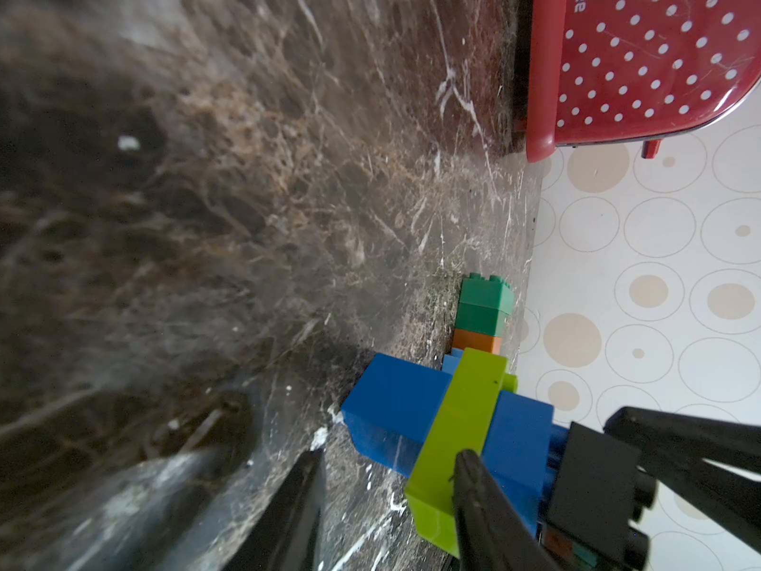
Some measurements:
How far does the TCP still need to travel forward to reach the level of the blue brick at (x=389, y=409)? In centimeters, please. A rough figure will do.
around 3 cm

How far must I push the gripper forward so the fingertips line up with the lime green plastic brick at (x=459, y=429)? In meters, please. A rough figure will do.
around 0.02 m

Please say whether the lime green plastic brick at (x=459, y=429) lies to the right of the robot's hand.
yep

